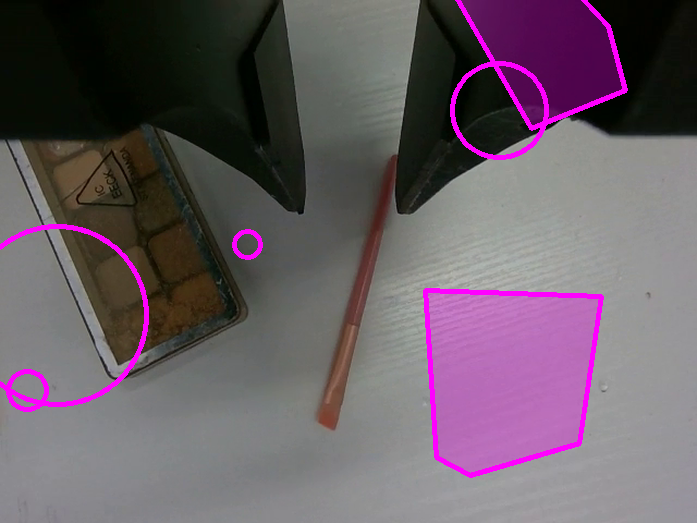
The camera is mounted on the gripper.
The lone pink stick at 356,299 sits 6.3 in from the camera.
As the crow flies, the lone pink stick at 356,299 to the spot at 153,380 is 3.2 in.
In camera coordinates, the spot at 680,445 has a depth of 6.0 in.
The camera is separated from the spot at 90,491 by 5.9 in.
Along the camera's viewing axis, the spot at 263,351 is 6.2 in out.
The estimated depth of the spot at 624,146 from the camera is 6.6 in.
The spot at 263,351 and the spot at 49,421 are 3.2 in apart.
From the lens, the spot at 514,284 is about 6.3 in away.
